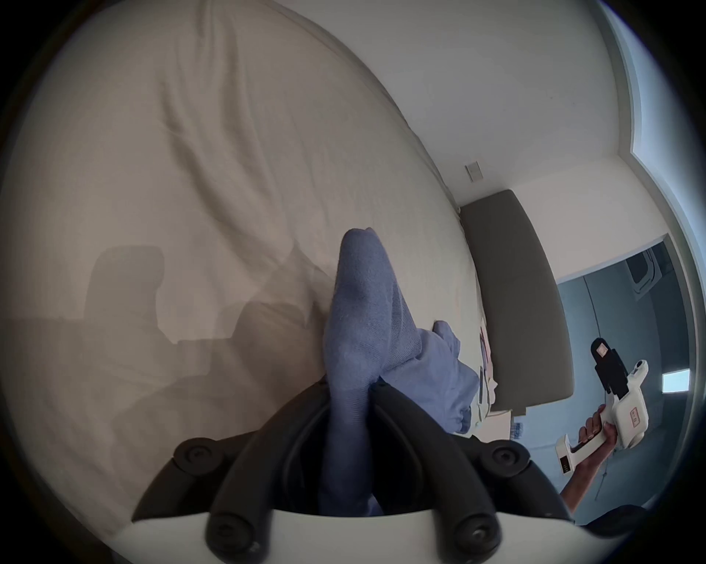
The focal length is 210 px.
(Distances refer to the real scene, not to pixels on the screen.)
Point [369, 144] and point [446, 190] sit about 1072mm from each other.
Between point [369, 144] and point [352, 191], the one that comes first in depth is point [352, 191].
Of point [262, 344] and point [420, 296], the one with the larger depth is point [420, 296].
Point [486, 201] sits 1360mm from the camera.
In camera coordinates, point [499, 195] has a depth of 1291mm.
